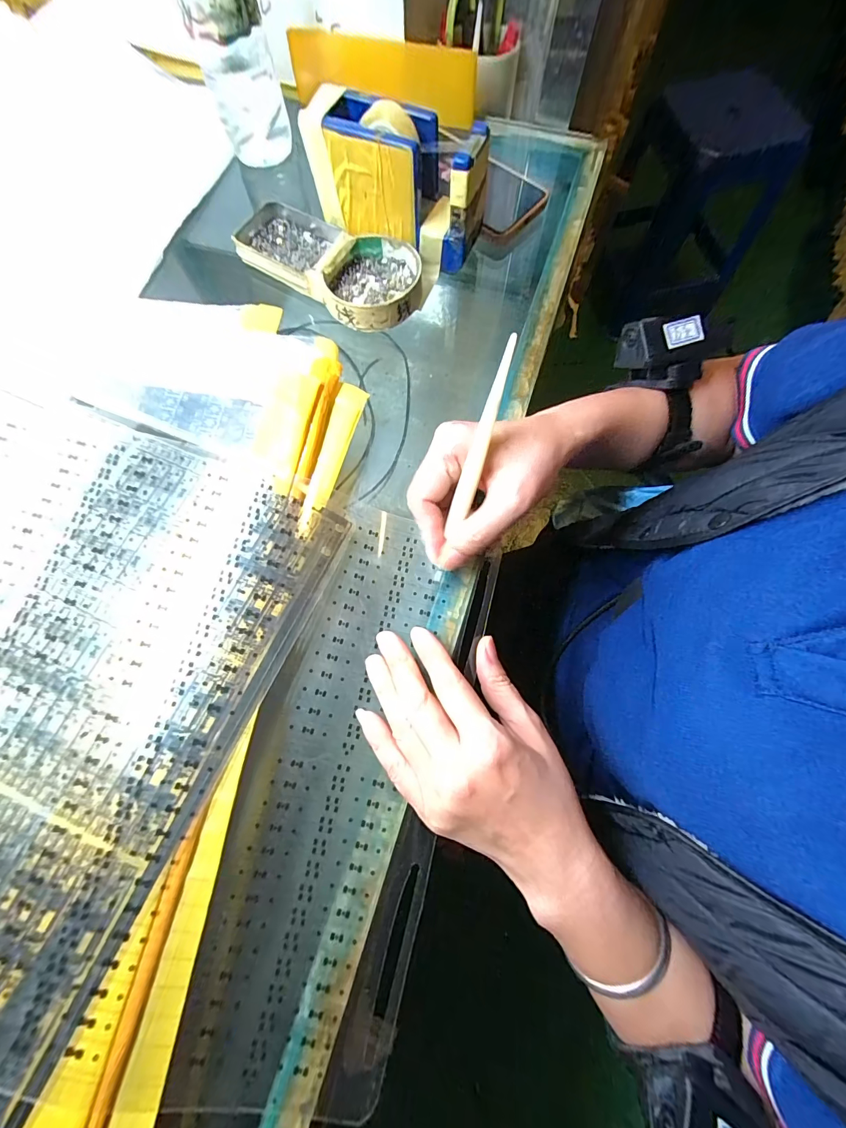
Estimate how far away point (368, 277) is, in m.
0.322
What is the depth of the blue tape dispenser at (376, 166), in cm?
31.3
